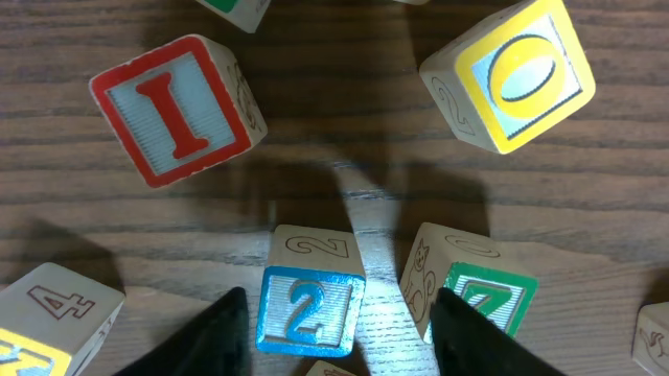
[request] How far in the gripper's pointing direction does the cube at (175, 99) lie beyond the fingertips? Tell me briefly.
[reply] 1.0 cm or so.
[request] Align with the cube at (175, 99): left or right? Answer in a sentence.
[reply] I'm going with left.
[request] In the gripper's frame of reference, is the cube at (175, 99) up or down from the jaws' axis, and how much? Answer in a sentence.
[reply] It's 5.6 cm up.
